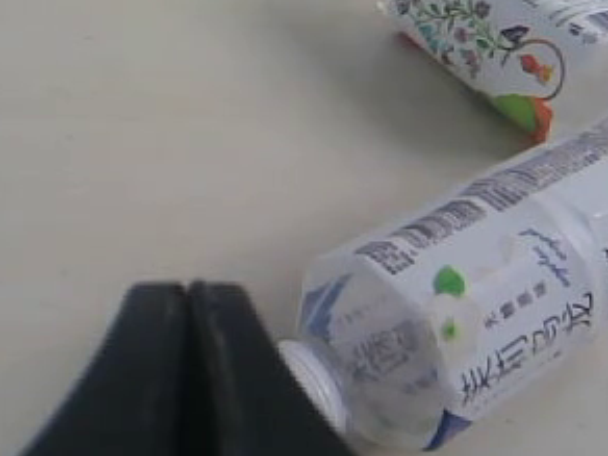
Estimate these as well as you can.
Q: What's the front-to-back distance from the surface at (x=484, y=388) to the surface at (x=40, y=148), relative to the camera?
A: 9.4 centimeters
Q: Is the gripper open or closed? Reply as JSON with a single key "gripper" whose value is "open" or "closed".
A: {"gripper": "closed"}
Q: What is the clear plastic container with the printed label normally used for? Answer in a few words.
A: Holding a drink
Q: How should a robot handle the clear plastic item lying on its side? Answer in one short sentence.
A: Grip it gently around its body so the thin plastic isn't crushed and it doesn't roll away.
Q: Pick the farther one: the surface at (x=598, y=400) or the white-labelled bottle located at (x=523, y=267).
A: the surface at (x=598, y=400)
